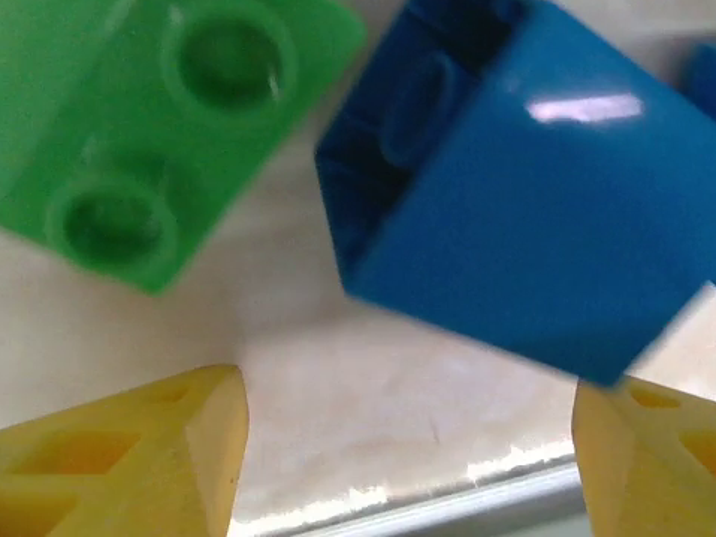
With left and right reversed by mistake, which of the green brick located at (132, 51) or the blue brick located at (529, 199) would be picked as 'the one on the left'?
=> The blue brick.
Reading the image line by line, starting at the top like a page of text, which of the blue brick located at (529, 199) or the green brick located at (132, 51) comes earlier?
=> The green brick.
Consider two statements: the green brick located at (132, 51) is to the right of the blue brick located at (529, 199), and the green brick located at (132, 51) is to the left of the blue brick located at (529, 199). Which statement fails, the second claim or the first claim?
=> The first claim.
